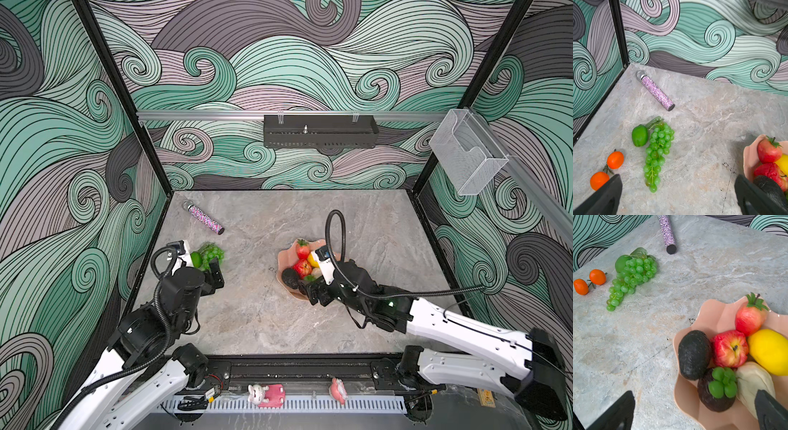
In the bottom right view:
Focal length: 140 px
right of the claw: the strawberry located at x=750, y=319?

yes

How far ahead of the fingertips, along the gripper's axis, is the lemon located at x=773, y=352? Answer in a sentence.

It's 0.113m.

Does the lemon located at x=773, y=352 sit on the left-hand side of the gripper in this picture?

no

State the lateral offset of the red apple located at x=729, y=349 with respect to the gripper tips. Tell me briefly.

Roughly 0.060m right.

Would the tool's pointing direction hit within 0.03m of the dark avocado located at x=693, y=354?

no

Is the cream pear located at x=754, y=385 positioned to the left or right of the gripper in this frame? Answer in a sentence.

It's right for the cream pear located at x=754, y=385.

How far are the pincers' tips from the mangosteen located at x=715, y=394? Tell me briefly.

Roughly 0.114m.

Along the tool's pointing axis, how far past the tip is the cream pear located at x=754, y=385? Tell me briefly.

The cream pear located at x=754, y=385: 0.078m.

